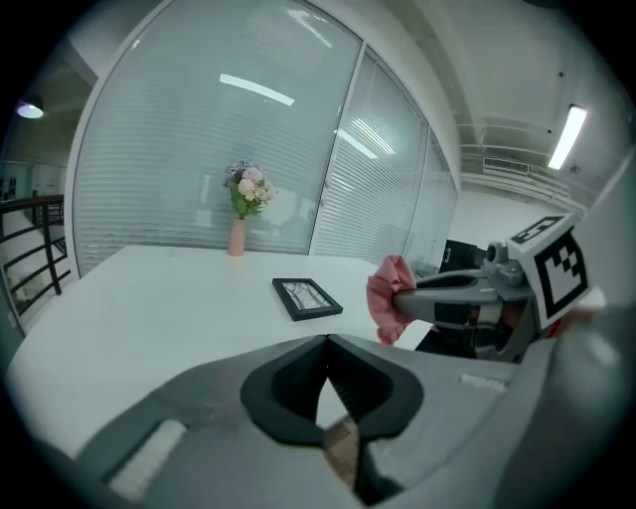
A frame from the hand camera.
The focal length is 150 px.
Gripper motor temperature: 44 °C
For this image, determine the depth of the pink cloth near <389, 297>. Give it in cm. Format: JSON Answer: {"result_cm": 15.1}
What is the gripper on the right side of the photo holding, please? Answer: A pink cloth.
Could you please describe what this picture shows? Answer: A wrist-camera view shows a white table with a vase of flowers and a black picture frame on it, while a second gripper on the right holds a pink cloth, with glass panels and blinds behind.
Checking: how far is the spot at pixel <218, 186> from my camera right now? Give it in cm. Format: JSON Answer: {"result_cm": 45.4}
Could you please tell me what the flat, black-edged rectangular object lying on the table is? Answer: It looks like a picture frame.
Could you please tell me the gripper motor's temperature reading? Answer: 44 °C.
